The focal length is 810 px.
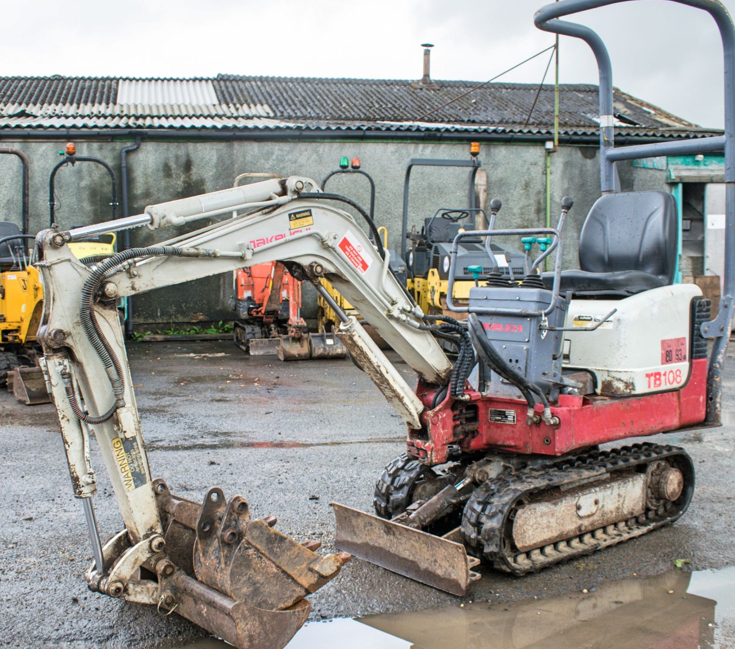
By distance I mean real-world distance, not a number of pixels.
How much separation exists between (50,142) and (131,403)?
39.0 ft

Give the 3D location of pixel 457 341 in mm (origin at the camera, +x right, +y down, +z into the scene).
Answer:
(516, 100, 4649)

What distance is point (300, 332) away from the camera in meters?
11.5

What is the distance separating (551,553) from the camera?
4417 millimetres

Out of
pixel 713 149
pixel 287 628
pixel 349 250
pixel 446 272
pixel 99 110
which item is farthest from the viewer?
pixel 99 110

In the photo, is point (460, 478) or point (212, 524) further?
point (460, 478)

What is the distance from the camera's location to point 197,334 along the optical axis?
47.4 ft

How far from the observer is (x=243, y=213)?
4160 millimetres

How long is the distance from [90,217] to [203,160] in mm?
2215

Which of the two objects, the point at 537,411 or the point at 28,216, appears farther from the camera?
the point at 28,216

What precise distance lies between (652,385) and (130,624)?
123 inches

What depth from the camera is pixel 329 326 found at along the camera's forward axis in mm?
12992

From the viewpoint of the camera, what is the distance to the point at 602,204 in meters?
5.62

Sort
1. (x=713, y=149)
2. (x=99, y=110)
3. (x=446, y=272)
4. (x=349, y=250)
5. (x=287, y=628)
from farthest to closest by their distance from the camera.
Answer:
(x=99, y=110), (x=446, y=272), (x=713, y=149), (x=349, y=250), (x=287, y=628)

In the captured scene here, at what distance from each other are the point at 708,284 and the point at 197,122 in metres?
9.83

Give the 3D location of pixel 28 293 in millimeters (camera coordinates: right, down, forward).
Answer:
(-4044, -365, 9686)

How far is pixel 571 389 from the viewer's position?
455cm

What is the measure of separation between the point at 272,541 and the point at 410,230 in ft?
38.6

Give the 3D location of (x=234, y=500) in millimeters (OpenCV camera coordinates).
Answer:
(-558, 734, 3392)

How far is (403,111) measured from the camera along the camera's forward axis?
17130 mm

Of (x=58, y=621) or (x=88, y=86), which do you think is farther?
(x=88, y=86)

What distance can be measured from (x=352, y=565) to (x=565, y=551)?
1.18m

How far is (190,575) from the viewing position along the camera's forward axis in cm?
362
